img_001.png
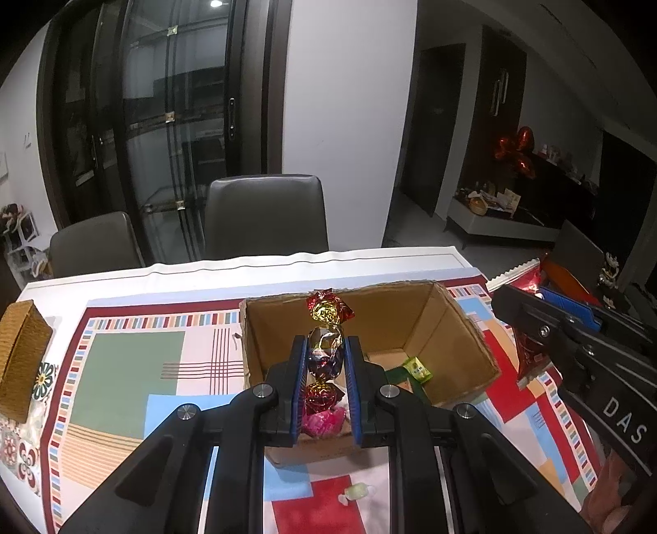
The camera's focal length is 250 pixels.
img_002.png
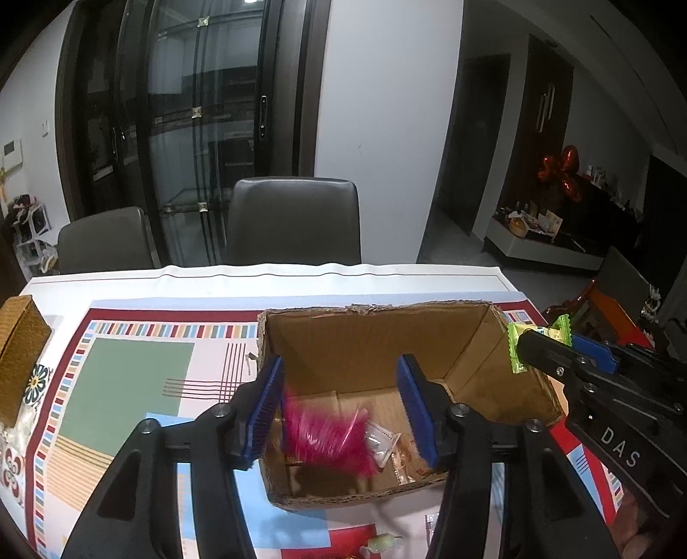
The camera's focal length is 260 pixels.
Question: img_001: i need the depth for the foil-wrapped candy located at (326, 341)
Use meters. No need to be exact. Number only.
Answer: 0.11

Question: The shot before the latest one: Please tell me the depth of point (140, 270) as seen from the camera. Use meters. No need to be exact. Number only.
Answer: 0.49

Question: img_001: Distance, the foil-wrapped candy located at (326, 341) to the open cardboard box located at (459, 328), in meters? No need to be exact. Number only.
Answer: 0.21

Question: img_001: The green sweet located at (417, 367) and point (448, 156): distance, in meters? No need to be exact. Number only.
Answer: 2.57

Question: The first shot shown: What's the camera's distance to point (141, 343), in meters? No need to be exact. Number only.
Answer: 0.34

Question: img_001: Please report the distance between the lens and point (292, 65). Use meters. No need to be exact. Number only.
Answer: 0.78

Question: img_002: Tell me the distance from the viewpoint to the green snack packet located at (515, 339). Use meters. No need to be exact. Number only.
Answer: 0.13

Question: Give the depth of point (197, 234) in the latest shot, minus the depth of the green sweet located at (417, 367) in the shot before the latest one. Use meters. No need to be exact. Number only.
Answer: 0.99

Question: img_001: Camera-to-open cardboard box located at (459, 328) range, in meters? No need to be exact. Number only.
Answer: 0.25

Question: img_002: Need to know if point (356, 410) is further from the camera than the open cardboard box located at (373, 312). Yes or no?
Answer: yes

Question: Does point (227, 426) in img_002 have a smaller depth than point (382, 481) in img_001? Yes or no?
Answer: yes

